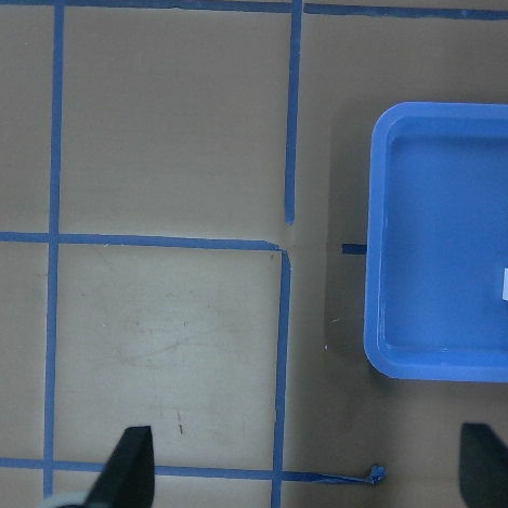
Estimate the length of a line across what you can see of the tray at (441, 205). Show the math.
Physical span: about 25.4 cm
Edge pixels: (487, 381), (496, 105)
Span in pixels = sqrt((496 - 487)^2 + (381 - 105)^2) = 276 px
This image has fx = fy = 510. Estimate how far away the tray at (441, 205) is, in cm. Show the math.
Depth = focal length * physical span / span in pixels = 510 * 25.4 / 276 = 46.9 cm
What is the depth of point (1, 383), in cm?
53.3
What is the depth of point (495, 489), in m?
0.116
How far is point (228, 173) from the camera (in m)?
0.504
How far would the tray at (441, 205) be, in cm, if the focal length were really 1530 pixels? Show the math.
Depth = focal length * physical span / span in pixels = 1530 * 25.4 / 276 = 140.8 cm
